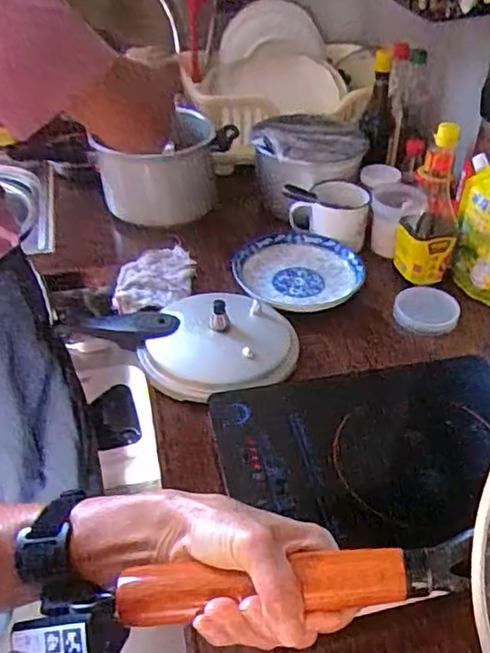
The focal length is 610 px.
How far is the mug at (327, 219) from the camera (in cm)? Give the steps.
Endpoints: (288, 216), (369, 216)
Physical span ≈ 14.3 cm
Span in pixels = 369 − 288 = 81 px
Distance = focal length × physical span / span in pixels = 610 × 14.3 / 81 = 107.7 cm
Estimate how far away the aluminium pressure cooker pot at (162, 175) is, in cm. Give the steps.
Endpoints: (89, 138), (234, 138)
Physical span ≈ 26.2 cm
Span in pixels = 234 − 89 = 145 px
Distance = focal length × physical span / span in pixels = 610 × 26.2 / 145 = 110.2 cm
